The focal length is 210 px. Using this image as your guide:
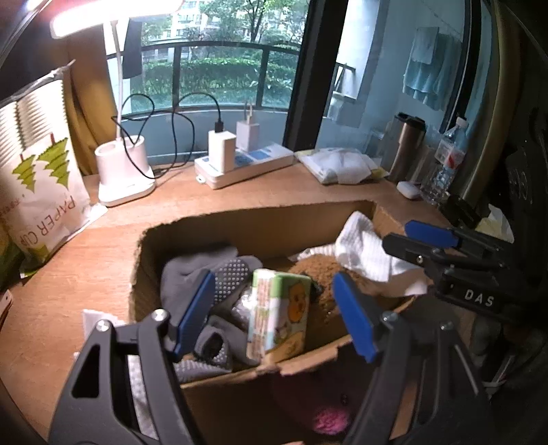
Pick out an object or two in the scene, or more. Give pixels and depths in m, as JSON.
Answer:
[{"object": "tissue pack", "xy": [279, 314], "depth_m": 0.124}, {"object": "cardboard box", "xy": [260, 236], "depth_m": 0.208}]

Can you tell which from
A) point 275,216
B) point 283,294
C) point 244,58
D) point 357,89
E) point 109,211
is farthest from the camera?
point 357,89

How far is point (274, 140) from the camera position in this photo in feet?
1.896

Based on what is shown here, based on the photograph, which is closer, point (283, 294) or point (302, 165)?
point (283, 294)

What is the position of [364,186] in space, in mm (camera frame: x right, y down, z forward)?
(195, -73, 409)

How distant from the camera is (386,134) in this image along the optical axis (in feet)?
1.414

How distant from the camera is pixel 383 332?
6.7cm

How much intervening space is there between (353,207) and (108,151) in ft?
1.220

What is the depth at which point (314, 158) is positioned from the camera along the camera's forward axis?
0.414 m

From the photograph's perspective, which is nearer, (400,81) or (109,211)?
(109,211)

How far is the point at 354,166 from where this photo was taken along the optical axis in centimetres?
39.4

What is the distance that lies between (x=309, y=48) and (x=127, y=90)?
443mm

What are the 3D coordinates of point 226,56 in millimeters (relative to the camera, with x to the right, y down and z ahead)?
(-107, -384, 370)

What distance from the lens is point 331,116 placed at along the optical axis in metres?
1.965

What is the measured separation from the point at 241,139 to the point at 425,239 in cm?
34.8

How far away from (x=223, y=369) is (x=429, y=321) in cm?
24.6

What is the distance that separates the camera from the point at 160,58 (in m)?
0.312

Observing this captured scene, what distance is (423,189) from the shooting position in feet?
1.374
